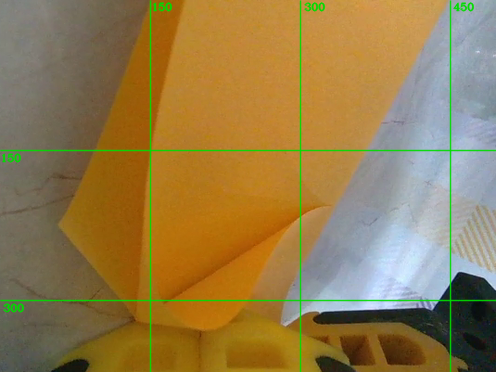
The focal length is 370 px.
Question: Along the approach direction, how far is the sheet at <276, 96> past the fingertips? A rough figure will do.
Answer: 1cm

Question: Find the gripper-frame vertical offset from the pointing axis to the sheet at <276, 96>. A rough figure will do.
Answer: 5cm up

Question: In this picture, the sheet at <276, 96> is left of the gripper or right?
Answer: right

